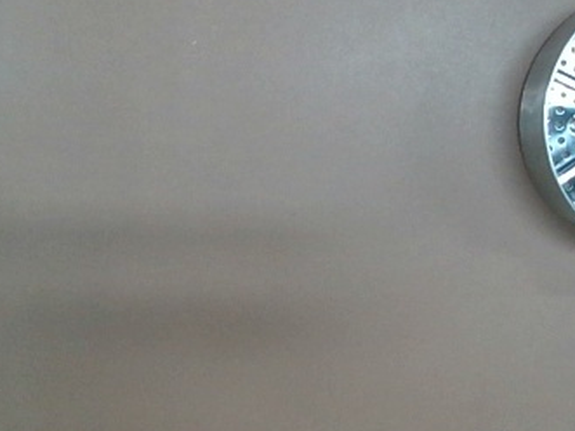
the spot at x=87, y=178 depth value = 647 millimetres
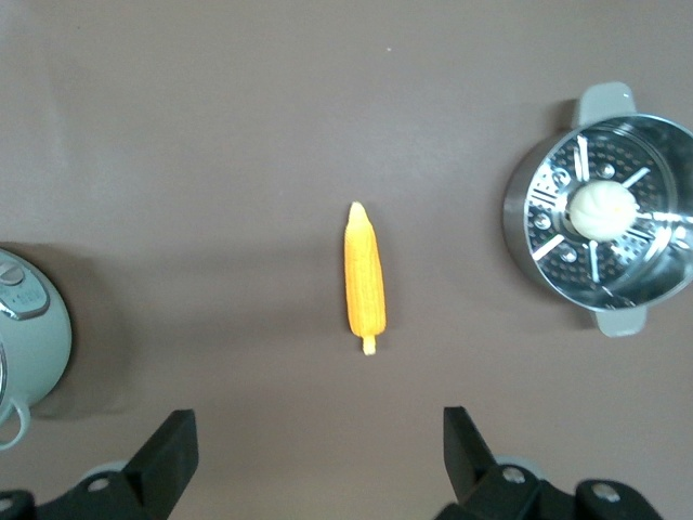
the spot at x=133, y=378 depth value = 618 millimetres
